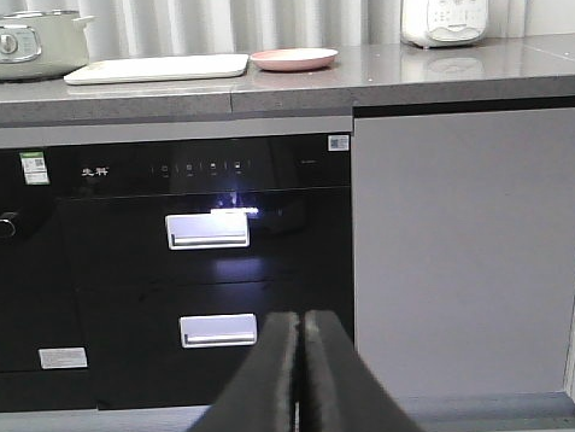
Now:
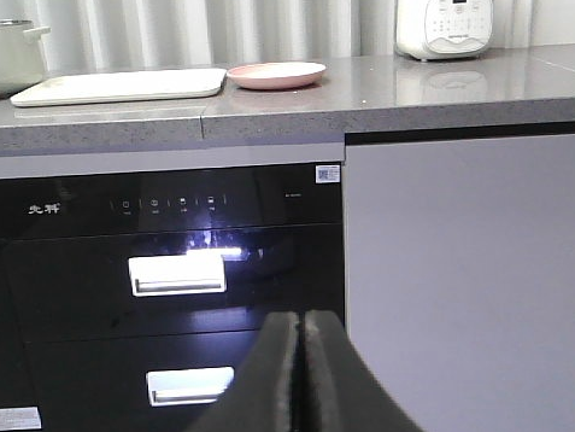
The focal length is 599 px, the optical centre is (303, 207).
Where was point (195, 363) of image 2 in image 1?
[222, 310]
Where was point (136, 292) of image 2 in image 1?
[172, 246]
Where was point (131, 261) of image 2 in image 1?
[168, 218]
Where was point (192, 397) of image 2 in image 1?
[219, 340]
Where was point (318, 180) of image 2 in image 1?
[330, 148]
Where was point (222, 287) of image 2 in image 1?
[246, 242]
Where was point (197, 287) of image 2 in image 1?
[224, 242]
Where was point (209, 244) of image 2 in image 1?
[235, 204]
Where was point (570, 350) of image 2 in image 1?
[551, 302]
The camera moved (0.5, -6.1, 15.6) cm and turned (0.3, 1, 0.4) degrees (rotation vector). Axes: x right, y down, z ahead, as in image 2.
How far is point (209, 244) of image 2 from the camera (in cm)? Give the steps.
Match in image 1: (235, 204)
Lens distortion: small
Without the rotation = (235, 204) rotated by (-0.3, -1, -0.4) degrees = (224, 208)
Shift in y = 208 - 244 = -36 px
Pixels from centre = 208 - 207 = 1 px
Depth = (focal length × move down - pixels from centre × move ahead) / shift = (599 × (-6.1) - 1 × 15.6) / (-36) = (-3653.9 - 15.6) / (-36) = -3669.5 / (-36) = 101.9 cm
